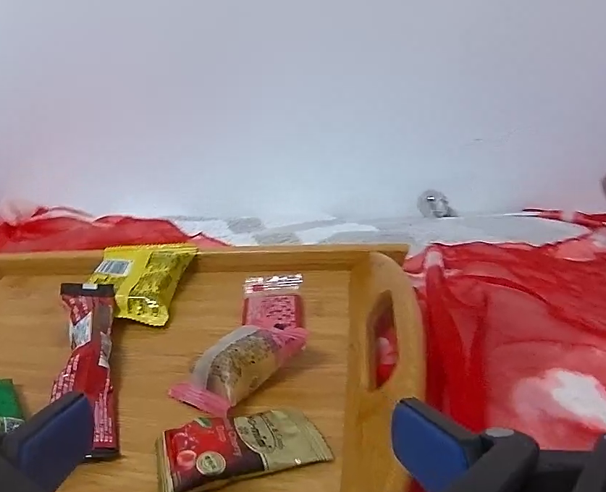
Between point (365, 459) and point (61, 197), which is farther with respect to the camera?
point (61, 197)

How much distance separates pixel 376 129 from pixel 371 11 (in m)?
0.13

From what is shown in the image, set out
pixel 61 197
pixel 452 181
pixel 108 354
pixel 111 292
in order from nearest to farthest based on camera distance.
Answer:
pixel 108 354 → pixel 111 292 → pixel 452 181 → pixel 61 197

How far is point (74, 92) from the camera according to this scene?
0.59 m

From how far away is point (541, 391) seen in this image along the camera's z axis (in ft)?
0.86

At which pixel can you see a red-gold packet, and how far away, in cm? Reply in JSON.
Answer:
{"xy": [244, 450], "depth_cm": 21.2}

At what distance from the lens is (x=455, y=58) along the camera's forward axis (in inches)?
21.14

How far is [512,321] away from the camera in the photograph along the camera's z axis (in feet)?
1.07

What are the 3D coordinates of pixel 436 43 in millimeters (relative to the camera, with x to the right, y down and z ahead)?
(145, -214, 533)

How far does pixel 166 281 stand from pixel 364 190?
1.012ft

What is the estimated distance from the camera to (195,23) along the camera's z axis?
0.55 m

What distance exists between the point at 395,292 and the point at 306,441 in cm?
10.5

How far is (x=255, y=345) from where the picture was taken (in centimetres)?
26.1

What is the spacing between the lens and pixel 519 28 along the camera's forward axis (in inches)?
20.27

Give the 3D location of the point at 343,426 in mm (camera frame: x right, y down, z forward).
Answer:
(20, 83, 239)

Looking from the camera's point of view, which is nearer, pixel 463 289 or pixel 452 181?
pixel 463 289

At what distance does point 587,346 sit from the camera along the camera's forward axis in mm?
298

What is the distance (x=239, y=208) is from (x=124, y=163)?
15.0cm
